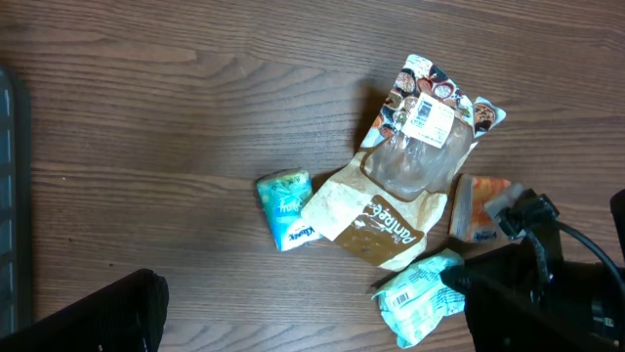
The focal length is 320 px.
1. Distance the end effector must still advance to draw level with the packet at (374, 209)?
191 millimeters from the fingertips.
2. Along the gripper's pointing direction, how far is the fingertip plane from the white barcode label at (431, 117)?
Around 218 millimeters forward.
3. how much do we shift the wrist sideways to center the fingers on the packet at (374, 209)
Something like 59 millimeters to the right.
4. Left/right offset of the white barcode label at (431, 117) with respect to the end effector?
From here, 109 millimeters to the right.
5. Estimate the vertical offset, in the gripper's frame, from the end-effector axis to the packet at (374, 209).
The gripper should go 91 millimeters down.
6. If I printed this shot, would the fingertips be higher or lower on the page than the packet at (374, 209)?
The fingertips are lower in the shot.
